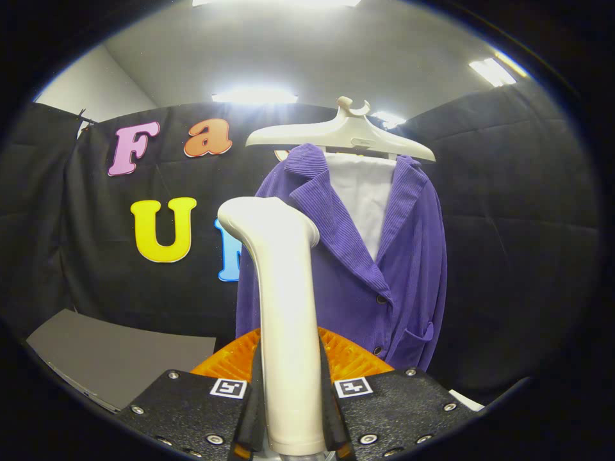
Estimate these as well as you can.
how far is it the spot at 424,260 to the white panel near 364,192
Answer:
approx. 17.8 cm
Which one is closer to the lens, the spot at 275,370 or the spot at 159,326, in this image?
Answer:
the spot at 275,370
